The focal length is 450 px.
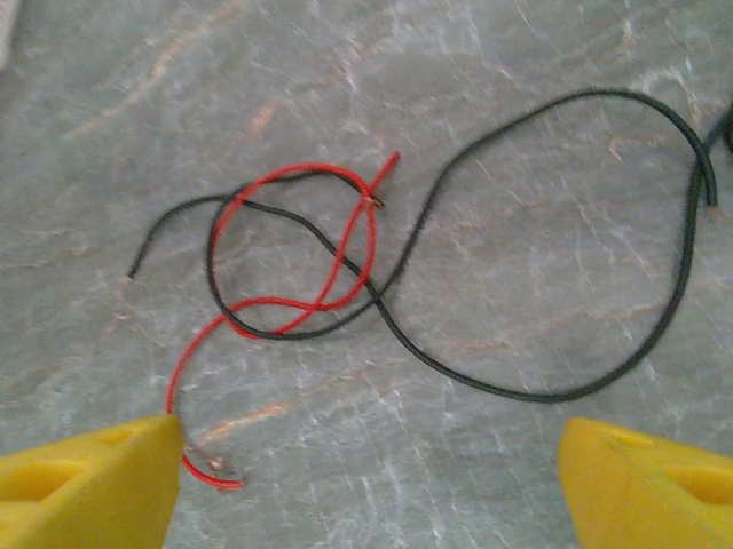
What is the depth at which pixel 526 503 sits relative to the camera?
171mm

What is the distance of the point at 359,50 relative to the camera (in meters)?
0.253

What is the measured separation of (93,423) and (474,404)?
227 millimetres

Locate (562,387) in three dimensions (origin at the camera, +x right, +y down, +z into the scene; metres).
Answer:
(0.075, 0.046, 0.175)

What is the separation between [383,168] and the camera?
0.738ft

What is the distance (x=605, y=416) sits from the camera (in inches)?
6.59

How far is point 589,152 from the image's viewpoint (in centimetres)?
19.2

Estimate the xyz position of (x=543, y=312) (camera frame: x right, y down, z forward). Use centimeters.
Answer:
(7.1, 1.7, 18.4)

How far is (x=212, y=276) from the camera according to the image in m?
0.243

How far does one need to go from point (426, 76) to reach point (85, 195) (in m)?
0.254

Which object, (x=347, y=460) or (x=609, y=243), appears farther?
(x=347, y=460)

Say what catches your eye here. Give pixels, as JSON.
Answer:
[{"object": "black cable", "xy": [504, 392]}, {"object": "red cable", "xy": [301, 167]}]

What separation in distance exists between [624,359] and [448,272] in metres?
0.078

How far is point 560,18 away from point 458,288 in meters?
0.138

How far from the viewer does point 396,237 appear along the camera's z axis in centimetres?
21.7

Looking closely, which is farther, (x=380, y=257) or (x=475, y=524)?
(x=380, y=257)

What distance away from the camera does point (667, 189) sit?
177 mm
